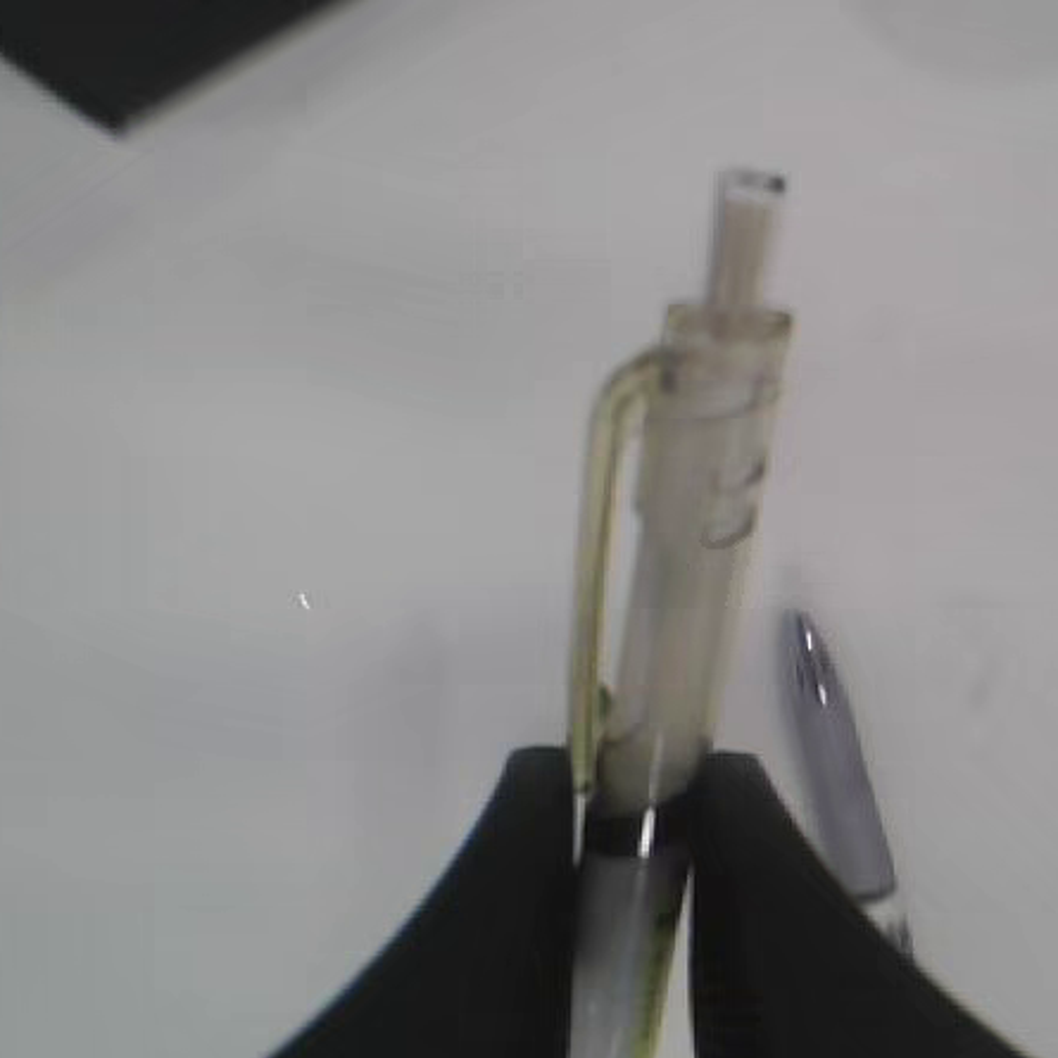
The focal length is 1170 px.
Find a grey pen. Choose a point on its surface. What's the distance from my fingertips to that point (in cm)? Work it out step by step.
Where the fingertips would meet: at (635, 840), depth ~ 12.0 cm
Grey pen: at (857, 854), depth ~ 22.8 cm
Forward = object depth - fingertip depth = 22.8 - 12.0 = 10.8 cm
Right of the fingertips ~ 4.5 cm
Down from the fingertips ~ 3.1 cm
Distance = sqrt(forward**2 + right**2 + down**2) = sqrt(10.8**2 + 4.5**2 + 3.1**2) = 12.1 cm
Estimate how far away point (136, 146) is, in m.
0.219
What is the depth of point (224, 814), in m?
0.231
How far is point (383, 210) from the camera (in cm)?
22.2
